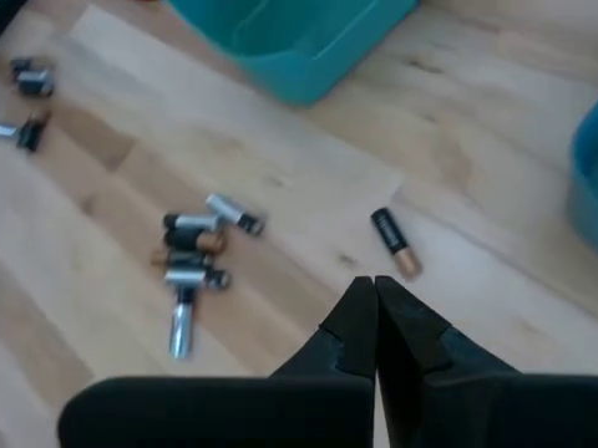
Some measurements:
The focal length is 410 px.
| viewer distance to pixel <57, 295> | 366 mm |
| pixel <153, 255> to pixel <278, 79> dist | 166 mm |
| closer: pixel <409, 168> or pixel <248, 151> | Pixel <409, 168> |
| far object pixel <153, 255> vs pixel <583, 135> | Pixel <153, 255> |
| distance camera to pixel <312, 220> | 297 mm |
